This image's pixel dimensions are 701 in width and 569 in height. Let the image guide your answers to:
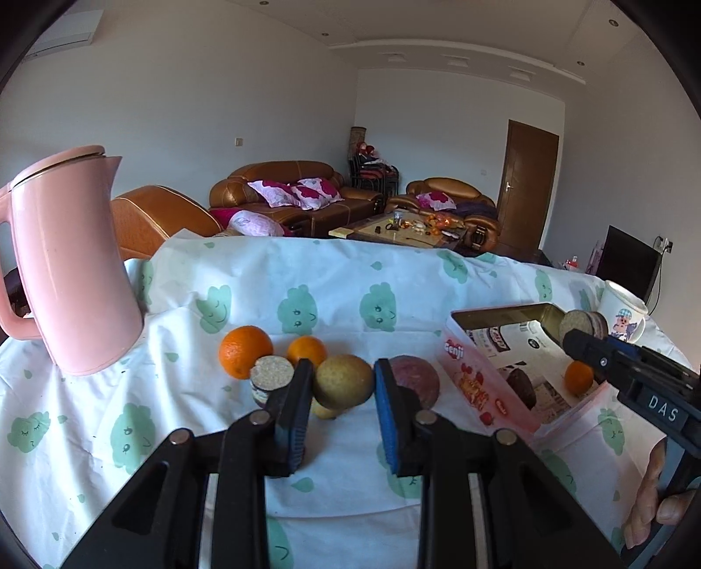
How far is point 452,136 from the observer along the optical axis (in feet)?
11.35

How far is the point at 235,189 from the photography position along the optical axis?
2.19 metres

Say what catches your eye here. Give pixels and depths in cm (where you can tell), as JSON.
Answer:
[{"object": "pink kettle", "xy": [70, 263]}, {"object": "cloud-print tablecloth", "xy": [333, 280], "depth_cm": 31.2}, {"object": "yellow-brown round fruit", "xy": [344, 381], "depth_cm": 10.4}, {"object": "reddish-purple fruit", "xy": [416, 381], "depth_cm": 17.3}]

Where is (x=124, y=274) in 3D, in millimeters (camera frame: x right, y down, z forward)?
(-243, -28, 225)

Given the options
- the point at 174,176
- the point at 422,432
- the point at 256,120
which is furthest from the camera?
the point at 256,120

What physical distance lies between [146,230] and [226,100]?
200.1 cm

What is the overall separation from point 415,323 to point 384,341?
55mm

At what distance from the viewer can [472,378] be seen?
0.661ft

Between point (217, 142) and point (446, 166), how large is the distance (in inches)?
133.12

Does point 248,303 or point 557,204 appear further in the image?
point 557,204

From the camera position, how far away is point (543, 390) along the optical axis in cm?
21.1

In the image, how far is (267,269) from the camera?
0.31 meters

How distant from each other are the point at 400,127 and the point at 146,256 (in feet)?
14.07

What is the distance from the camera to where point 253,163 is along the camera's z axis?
8.485 ft

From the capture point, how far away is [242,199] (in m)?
2.19

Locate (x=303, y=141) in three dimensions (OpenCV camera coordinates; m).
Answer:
(-0.525, -2.134, 3.142)

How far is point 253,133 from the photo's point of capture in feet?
7.92

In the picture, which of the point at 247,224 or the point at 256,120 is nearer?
the point at 247,224
